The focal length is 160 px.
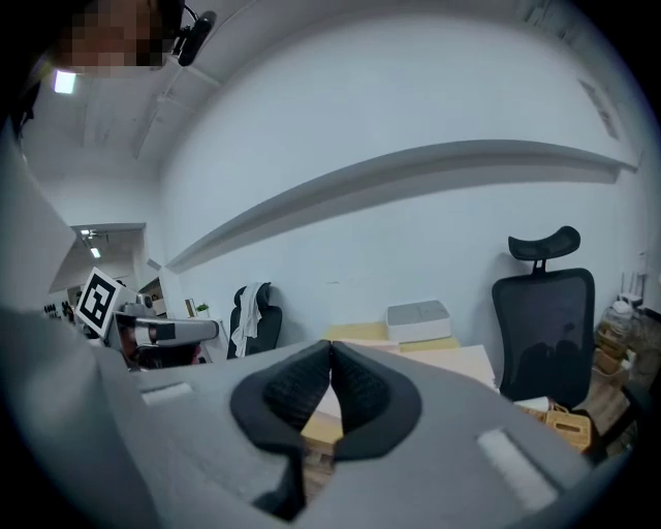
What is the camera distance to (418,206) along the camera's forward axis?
2.235 ft

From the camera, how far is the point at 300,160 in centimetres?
68.8

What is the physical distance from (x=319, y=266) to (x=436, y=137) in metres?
0.858

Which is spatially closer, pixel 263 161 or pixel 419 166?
pixel 419 166

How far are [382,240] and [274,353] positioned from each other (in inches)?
30.04

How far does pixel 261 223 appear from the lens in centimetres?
101.6

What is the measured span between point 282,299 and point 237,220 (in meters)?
0.623

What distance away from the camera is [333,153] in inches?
24.75

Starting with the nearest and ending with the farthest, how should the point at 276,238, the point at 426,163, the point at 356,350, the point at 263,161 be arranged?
the point at 356,350
the point at 426,163
the point at 263,161
the point at 276,238

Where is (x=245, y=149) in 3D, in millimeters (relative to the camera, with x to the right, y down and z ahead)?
(-568, -756, 816)

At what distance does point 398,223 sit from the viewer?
2.386ft

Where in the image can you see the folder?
[470,365]

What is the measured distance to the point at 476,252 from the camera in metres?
0.607

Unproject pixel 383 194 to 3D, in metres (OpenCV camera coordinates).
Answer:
(0.266, -0.349, 0.731)

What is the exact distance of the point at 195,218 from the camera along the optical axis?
3.565ft

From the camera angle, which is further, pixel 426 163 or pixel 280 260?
pixel 280 260

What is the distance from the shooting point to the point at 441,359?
41.2cm

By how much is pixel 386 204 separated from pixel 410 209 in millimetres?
121
